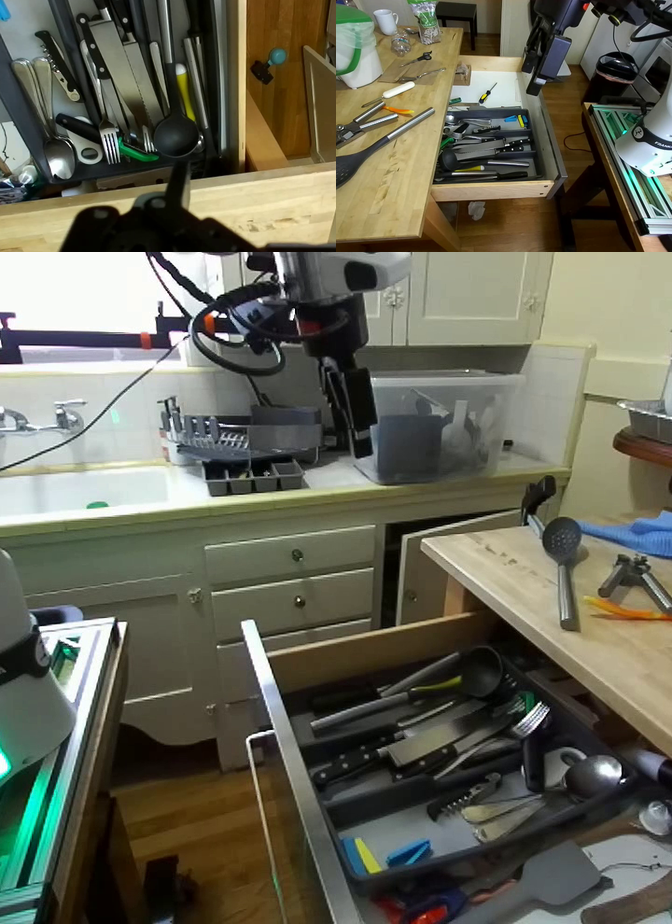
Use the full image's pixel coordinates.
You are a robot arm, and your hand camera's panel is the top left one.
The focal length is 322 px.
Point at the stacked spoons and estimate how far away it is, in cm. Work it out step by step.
Position in the image: (59, 156)
Edge pixels: (28, 61), (71, 176)
Apparent span = sqrt((71 - 28)^2 + (176 - 61)^2) = 123 px
Physical span ≈ 21.7 cm
Depth = focal length * physical span / apparent span = 322 * 21.7 / 123 = 56.8 cm
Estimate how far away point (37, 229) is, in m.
0.472
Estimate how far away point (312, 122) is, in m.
1.500
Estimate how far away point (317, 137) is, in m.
1.490
